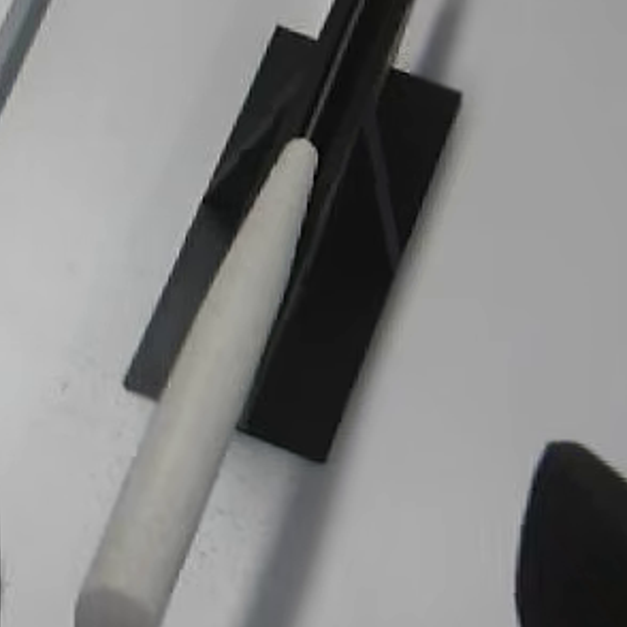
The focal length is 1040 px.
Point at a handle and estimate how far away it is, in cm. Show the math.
Location: (141, 551)
Edges: (168, 386), (239, 414)
Apparent size = sqrt((239 - 168)^2 + (414 - 386)^2) = 76 px
Actual size ≈ 1.7 cm
Depth = focal length * actual size / apparent size = 1040 * 1.7 / 76 = 23.3 cm
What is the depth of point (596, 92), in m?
0.413
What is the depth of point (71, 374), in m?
0.381
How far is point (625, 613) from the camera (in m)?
0.094
